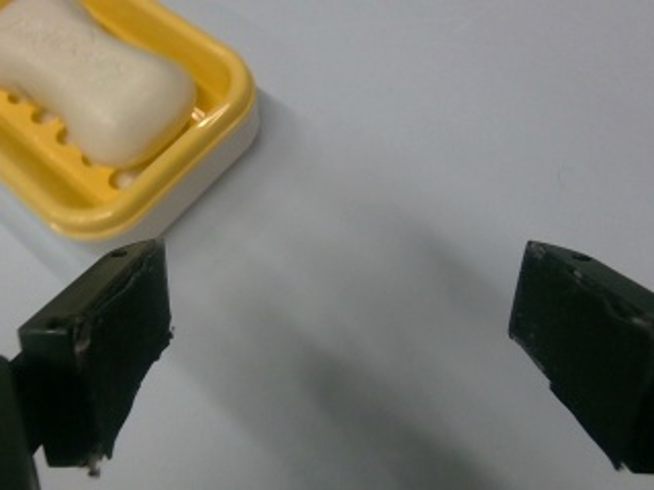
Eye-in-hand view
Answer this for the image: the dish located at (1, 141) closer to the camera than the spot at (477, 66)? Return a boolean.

True

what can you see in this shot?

a white bar of soap in a yellow and white soap dish on a pale surface, plus two dark gripper fingers.

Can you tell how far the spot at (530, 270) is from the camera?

Roughly 9.1 cm from the viewpoint.

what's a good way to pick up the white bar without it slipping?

grip its sides gently but firmly

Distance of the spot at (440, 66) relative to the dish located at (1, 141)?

I'd say 19.5 cm.

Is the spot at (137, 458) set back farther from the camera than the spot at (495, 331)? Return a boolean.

False

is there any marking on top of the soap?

yeah, there's some faint lettering or a design pressed into it, but it's too blurry to read.

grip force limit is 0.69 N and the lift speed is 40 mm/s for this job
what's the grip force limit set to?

it's set to 0.69 N.

